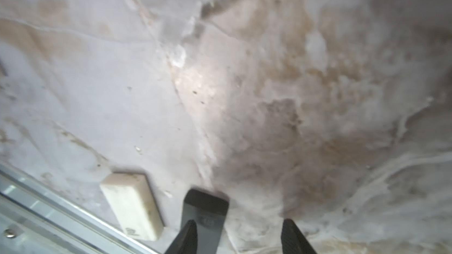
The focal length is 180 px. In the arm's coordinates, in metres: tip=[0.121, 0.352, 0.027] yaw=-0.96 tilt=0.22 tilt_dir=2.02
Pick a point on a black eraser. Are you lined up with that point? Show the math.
Black eraser: at (206, 215)
Spot straight below the gripper: (245, 210)
Error right in the image ≈ -0.020 m
Error up in the image ≈ 0.002 m
Image right, in the arm's axes = (cos(yaw), sin(yaw)) = (cos(-0.96), sin(-0.96)) = (0.574, -0.819)
Image up, in the arm's axes = (-sin(yaw), cos(yaw)) = (0.819, 0.574)
Move = error right × image right + error up × image up = -0.020 × (0.574, -0.819) + 0.002 × (0.819, 0.574) = (-0.010, 0.018) m
Goal = tip + move = (0.121, 0.352) + (-0.010, 0.018) = (0.111, 0.370) m
Distance to move = √((-0.010)² + 0.018²) = 0.021 m
Lined up (within 0.02 m)? 0.021 ≥ 0.02, so no
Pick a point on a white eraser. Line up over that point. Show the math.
White eraser: at (133, 206)
Spot straight below the gripper: (245, 210)
Error right in the image ≈ -0.065 m
Error up in the image ≈ 0.001 m
Image right, in the arm's axes = (cos(yaw), sin(yaw)) = (cos(-0.96), sin(-0.96)) = (0.574, -0.819)
Image up, in the arm's axes = (-sin(yaw), cos(yaw)) = (0.819, 0.574)
Move = error right × image right + error up × image up = -0.065 × (0.574, -0.819) + 0.001 × (0.819, 0.574) = (-0.036, 0.054) m
Goal = tip + move = (0.121, 0.352) + (-0.036, 0.054) = (0.085, 0.406) m
Distance to move = √((-0.036)² + 0.054²) = 0.065 m
Lined up before moving (within 0.02 m)? 0.065 ≥ 0.02, so no
